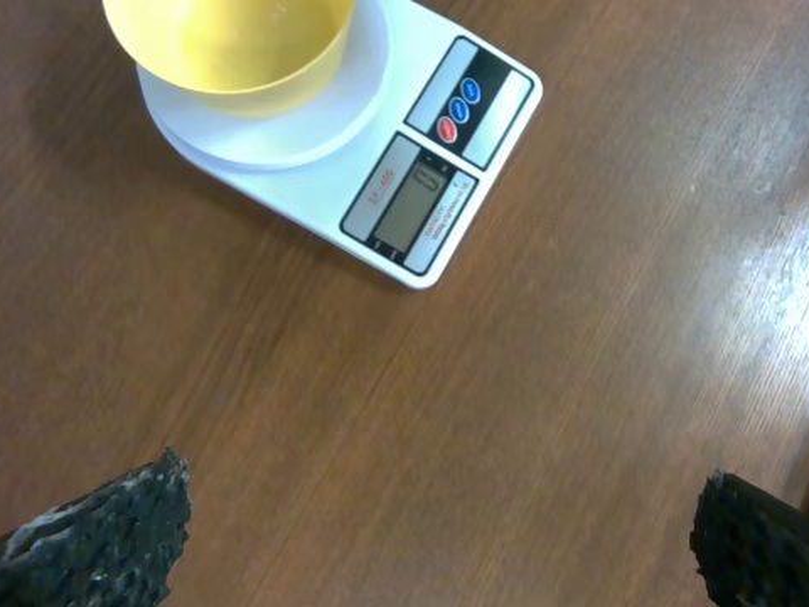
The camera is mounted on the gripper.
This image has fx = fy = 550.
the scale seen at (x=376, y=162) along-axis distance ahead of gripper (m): 0.244
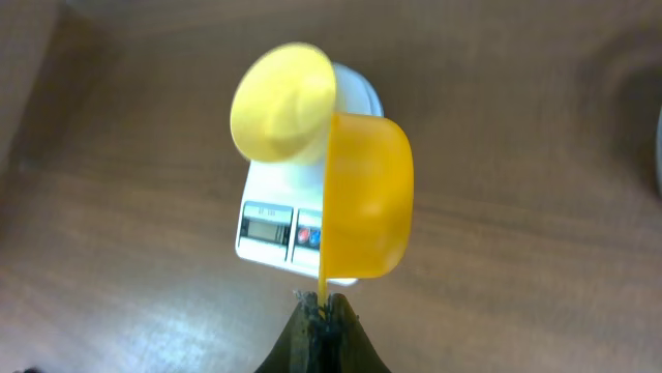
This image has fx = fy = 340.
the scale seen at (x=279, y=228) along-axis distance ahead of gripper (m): 0.237
